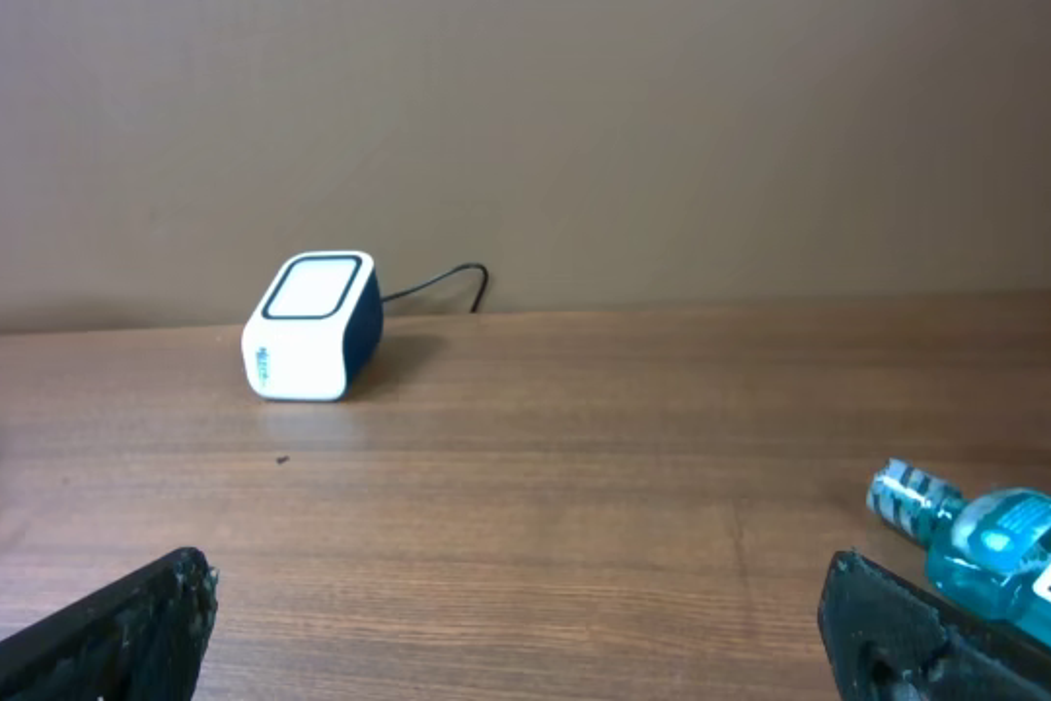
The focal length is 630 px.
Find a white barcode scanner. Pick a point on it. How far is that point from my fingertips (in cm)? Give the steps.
Where the fingertips would meet: pixel (516, 581), depth ≈ 9.5 cm
White barcode scanner: pixel (318, 320), depth ≈ 49.7 cm
Forward = object depth − fingertip depth = 49.7 − 9.5 = 40.2 cm
Right of the fingertips ≈ -15.7 cm
Down from the fingertips ≈ -5.7 cm
Straight-line distance = √(forward² + right² + down²) = √(40.2² + (-15.7)² + (-5.7)²) = 43.5 cm
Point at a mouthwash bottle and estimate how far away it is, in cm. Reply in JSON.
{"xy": [1022, 565], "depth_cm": 25.7}
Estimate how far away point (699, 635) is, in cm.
28.8
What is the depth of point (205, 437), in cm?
48.0
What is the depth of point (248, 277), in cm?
66.1
